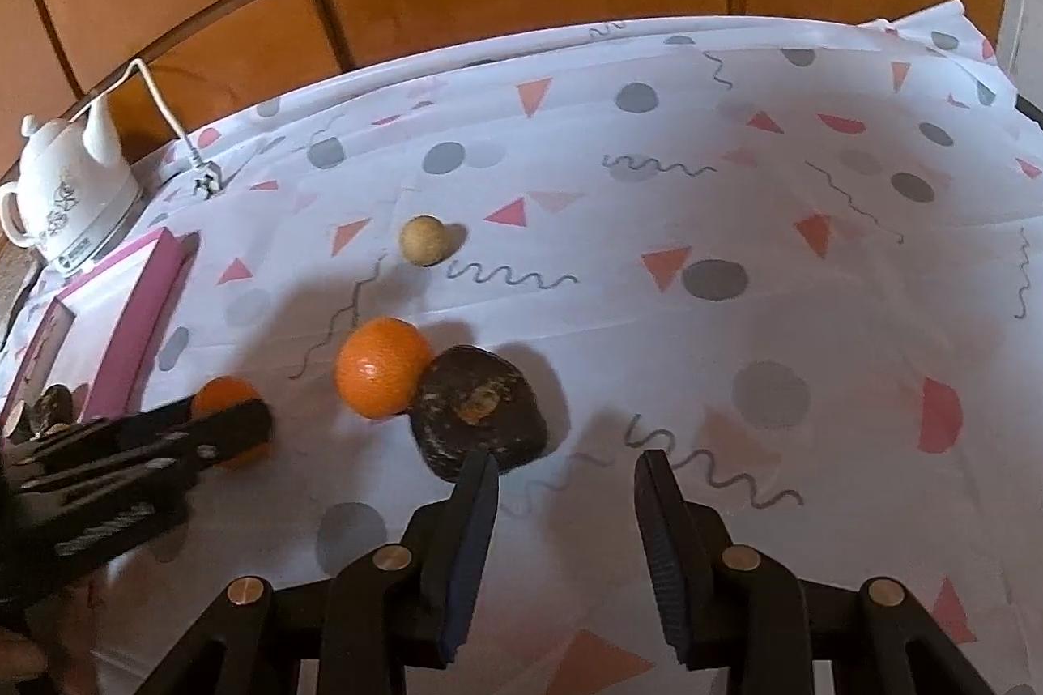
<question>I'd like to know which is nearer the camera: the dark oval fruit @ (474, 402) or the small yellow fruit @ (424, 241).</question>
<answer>the dark oval fruit</answer>
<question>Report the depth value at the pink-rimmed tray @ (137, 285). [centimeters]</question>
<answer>24.0 cm</answer>
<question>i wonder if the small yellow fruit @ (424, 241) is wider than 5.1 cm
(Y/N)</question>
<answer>N</answer>
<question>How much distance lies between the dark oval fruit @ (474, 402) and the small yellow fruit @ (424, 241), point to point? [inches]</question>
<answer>4.4 in</answer>
